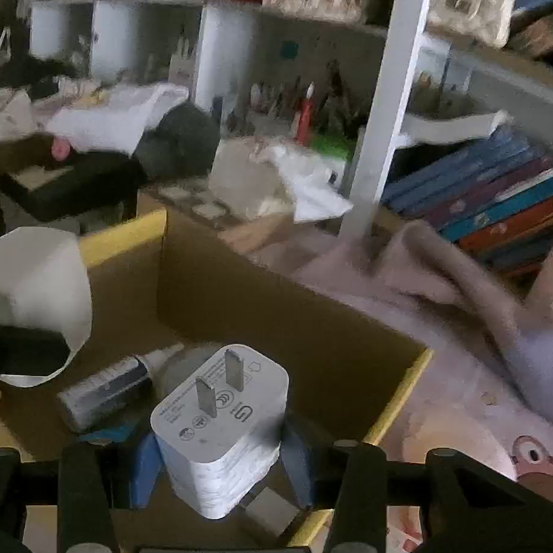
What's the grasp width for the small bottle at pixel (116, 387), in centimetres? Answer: I'd say 3 cm.
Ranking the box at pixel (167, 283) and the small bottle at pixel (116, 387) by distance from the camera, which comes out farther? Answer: The box, it's more distant.
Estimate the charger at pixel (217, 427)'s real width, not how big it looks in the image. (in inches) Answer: I'd put it at 2 in.
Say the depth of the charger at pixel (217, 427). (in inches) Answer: Approximately 5 in.
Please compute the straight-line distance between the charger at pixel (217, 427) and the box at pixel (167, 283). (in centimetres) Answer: Just about 30 cm.
